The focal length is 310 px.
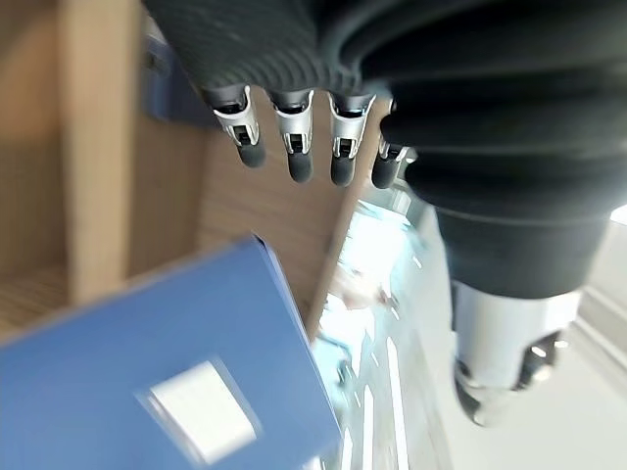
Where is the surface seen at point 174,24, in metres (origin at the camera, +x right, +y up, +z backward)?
(-0.033, 0.051, -0.070)

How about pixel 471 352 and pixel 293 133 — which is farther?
pixel 293 133

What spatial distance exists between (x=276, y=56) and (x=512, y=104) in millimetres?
48

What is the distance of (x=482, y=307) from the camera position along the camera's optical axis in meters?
0.116

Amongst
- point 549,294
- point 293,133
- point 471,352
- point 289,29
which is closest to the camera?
point 289,29

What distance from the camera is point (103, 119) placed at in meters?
0.413

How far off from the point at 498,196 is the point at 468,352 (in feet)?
0.305

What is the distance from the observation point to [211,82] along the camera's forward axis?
0.082m

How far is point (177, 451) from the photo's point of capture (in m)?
0.207

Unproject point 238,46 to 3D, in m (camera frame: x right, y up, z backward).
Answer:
(-0.018, 0.045, -0.068)

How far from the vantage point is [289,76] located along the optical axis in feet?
0.246

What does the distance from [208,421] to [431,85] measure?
0.232m

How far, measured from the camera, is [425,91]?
61 millimetres

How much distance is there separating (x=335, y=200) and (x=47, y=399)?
0.639 meters

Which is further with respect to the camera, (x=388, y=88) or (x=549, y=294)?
(x=549, y=294)

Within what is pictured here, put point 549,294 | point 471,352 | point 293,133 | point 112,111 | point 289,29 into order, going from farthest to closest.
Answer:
point 112,111 > point 293,133 > point 471,352 > point 549,294 > point 289,29

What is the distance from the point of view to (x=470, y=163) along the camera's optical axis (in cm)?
6.8

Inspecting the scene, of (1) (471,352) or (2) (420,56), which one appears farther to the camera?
(1) (471,352)

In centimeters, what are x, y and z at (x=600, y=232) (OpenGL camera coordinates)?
(6.8, 0.4, -7.5)

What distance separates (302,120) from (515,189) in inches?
4.99

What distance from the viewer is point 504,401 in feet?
0.482

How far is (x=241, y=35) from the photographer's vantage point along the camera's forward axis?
0.216ft
